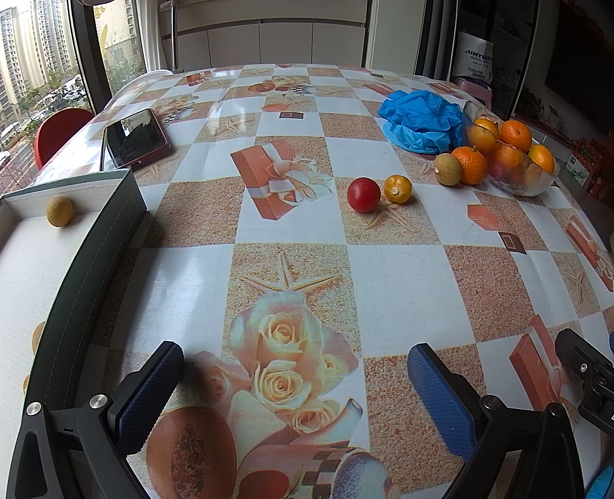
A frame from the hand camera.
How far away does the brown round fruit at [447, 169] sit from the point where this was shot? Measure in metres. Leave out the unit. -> 0.184
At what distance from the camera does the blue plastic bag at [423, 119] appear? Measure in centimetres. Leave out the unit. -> 22.9
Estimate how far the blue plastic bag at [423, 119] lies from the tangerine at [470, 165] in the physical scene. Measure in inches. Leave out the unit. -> 2.9
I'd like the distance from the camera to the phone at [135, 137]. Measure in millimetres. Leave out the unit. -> 230
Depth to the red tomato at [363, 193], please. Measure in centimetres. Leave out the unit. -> 16.0
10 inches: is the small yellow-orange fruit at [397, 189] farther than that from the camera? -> No
